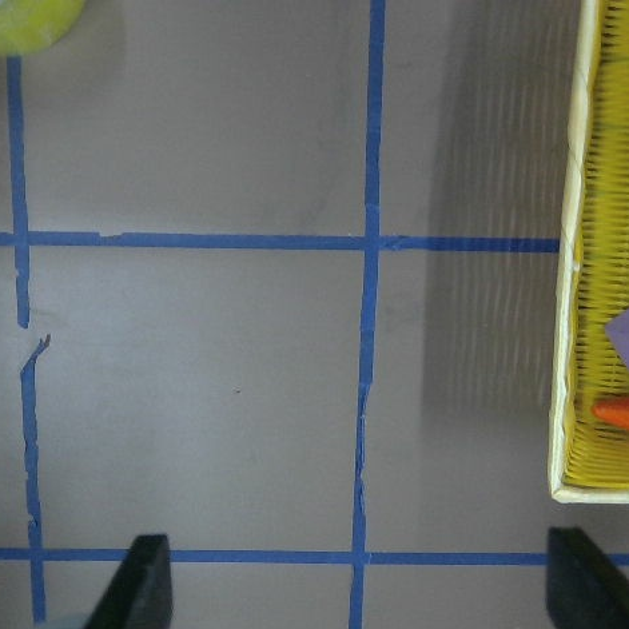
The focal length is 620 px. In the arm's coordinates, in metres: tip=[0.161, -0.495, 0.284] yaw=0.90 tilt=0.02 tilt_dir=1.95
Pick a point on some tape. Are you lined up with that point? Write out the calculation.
Tape: pixel (2, 27)
Going straight down, the gripper lands at: (322, 363)
Error right in the picture ≈ -0.190 m
Error up in the picture ≈ 0.220 m
Picture right, in the arm's axes = (cos(yaw), sin(yaw)) = (cos(0.90), sin(0.90)) = (0.622, 0.783)
Picture up, in the arm's axes = (-sin(yaw), cos(yaw)) = (-0.783, 0.622)
Move = error right × picture right + error up × picture up = -0.190 × (0.622, 0.783) + 0.220 × (-0.783, 0.622) = (-0.290, -0.012) m
New position = tip + move = (0.161, -0.495) + (-0.290, -0.012) = (-0.129, -0.507) m
Length of the move = √((-0.290)² + (-0.012)²) = 0.290 m
Lined up (within 0.02 m)? 0.290 ≥ 0.02, so no
